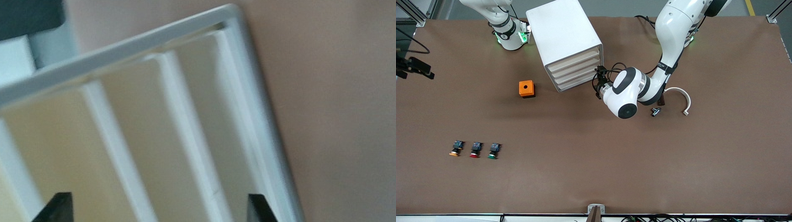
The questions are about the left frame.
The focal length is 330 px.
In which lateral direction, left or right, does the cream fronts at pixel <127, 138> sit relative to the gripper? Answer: Left
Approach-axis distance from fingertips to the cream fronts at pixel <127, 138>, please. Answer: About 8.6 cm
